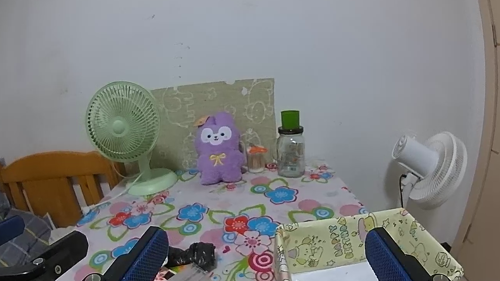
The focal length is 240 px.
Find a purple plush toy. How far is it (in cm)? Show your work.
Position in the image: (221, 160)
Edge pixels: (196, 149), (238, 145)
Size in pixels = √((238 − 196)² + (149 − 145)²) = 42 px
Real size ≈ 12.5 cm
Distance = focal length × real size ÷ size in pixels = 240 × 12.5 ÷ 42 = 71.4 cm
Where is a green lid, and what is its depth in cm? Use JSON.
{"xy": [290, 118], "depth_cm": 64.0}
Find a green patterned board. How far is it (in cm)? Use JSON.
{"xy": [249, 99], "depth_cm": 74.7}
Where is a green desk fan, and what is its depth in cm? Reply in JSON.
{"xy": [122, 118], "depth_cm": 50.4}
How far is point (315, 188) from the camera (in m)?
0.610
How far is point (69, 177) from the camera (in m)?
0.737
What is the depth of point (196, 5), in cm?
62.4
